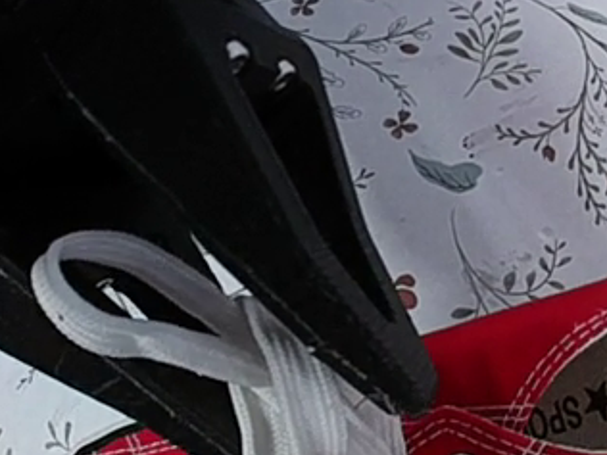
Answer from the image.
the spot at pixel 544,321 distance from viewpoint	5.8 in
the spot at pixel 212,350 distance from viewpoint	3.9 in
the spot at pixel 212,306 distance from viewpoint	4.1 in
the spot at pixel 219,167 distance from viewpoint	3.5 in
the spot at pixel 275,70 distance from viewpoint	4.8 in
